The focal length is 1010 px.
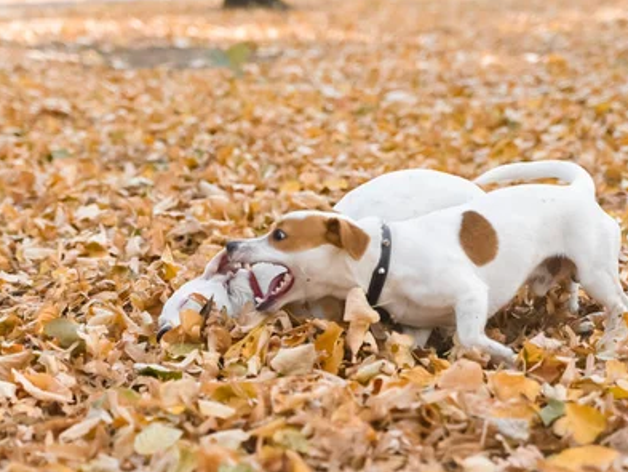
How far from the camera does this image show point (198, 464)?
2803 millimetres

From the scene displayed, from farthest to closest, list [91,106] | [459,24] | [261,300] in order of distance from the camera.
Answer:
[459,24] > [91,106] > [261,300]

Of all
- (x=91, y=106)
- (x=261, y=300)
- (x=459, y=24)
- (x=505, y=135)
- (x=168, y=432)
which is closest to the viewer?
(x=168, y=432)

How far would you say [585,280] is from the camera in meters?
3.67

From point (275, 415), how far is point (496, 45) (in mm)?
10203

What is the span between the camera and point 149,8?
59.2ft

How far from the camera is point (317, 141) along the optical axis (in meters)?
7.35

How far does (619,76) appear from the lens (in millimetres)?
9607

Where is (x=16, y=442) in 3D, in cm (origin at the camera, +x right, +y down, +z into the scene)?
(-90, 62, 305)

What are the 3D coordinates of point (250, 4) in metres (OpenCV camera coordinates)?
(-1.07, -3.87, 16.88)

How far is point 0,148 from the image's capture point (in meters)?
7.35

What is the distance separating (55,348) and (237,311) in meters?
0.69

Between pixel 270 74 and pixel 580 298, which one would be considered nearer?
pixel 580 298

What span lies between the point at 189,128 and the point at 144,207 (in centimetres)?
240

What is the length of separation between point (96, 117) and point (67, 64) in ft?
11.4

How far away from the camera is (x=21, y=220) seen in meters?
5.51

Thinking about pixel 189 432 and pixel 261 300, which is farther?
pixel 261 300

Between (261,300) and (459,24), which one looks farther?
(459,24)

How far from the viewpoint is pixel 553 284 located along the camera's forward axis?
3952mm

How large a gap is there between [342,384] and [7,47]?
11.0 m

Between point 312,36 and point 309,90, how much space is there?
176 inches

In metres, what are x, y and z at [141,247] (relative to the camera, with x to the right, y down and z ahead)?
(-0.87, 0.06, 5.09)

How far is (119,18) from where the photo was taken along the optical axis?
1650 centimetres
